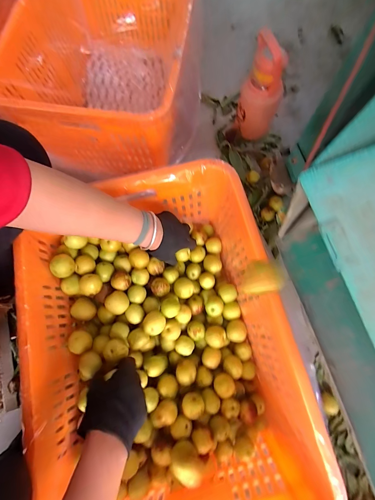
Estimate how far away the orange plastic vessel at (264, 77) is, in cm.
62.1
